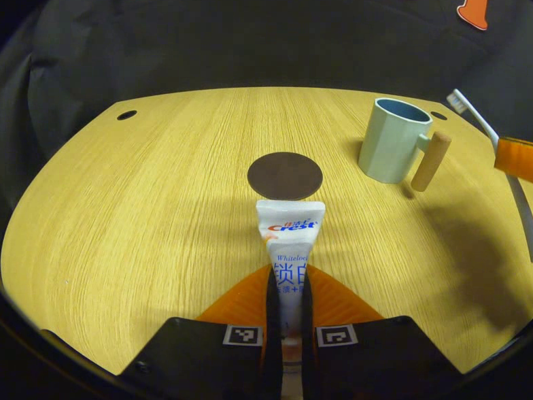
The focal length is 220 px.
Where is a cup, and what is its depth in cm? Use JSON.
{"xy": [393, 141], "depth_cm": 22.2}
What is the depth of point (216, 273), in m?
0.155
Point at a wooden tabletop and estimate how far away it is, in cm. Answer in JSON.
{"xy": [137, 210], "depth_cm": 19.5}
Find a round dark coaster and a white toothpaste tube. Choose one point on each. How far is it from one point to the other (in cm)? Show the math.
Round dark coaster: at (284, 175), depth ≈ 25.6 cm
White toothpaste tube: at (289, 230), depth ≈ 14.5 cm
Difference in the image plane ≈ 4.3 cm
Depth difference = 25.6 - 14.5 = 11.1 cm
Distance = √(difference in the image plane² + depth difference²) = √(4.3² + 11.1²) = 11.9 cm
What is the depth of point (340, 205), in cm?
22.4
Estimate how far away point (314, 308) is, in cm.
9.0
